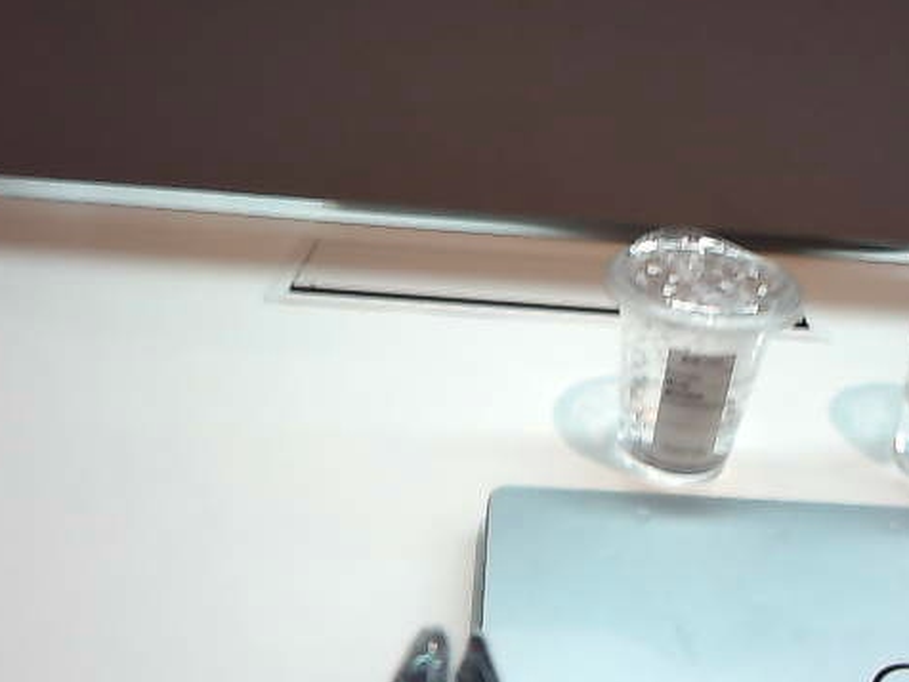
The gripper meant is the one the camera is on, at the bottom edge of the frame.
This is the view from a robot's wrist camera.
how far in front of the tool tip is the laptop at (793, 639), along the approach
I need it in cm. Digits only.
17.3
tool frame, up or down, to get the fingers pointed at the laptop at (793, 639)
down
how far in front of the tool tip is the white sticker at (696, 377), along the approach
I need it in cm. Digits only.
28.3
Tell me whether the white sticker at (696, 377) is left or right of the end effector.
right
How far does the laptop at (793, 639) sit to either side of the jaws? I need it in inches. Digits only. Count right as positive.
4.2
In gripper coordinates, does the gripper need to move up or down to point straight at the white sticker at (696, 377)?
down
